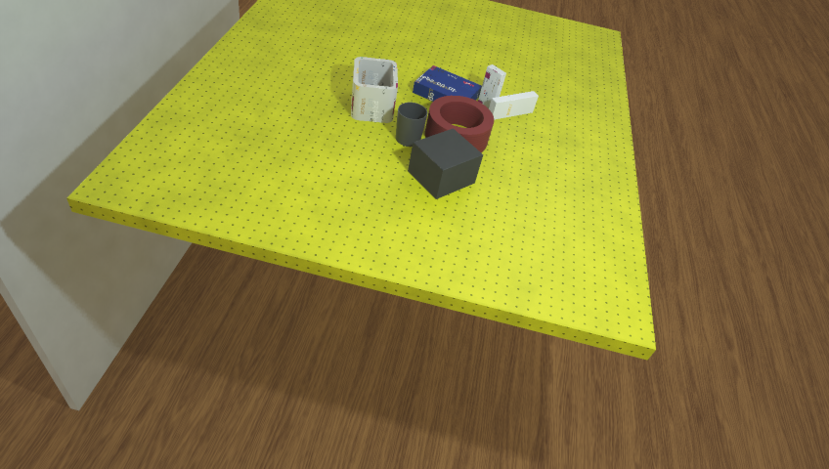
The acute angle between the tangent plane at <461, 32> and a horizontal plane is 0°.
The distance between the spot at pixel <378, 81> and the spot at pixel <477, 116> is 194 mm.
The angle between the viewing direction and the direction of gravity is 44°.
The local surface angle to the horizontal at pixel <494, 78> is 90°.
